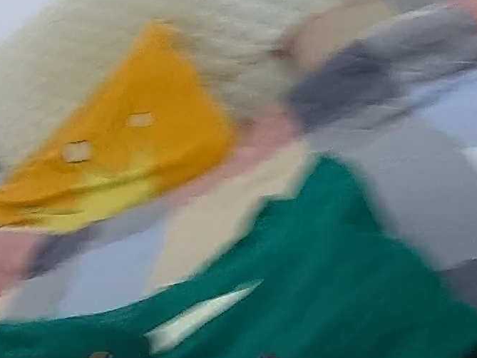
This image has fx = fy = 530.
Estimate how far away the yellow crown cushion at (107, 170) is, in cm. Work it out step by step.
Physical span ≈ 42.3 cm
Opposite edges: (50, 230), (199, 77)
Span in the image = sqrt((199 - 50)^2 + (230 - 77)^2) = 214 px
Distance = focal length * physical span / span in the image = 530 * 42.3 / 214 = 104.8 cm
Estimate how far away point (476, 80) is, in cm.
61.8
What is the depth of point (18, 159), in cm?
127.1
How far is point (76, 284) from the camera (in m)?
0.783
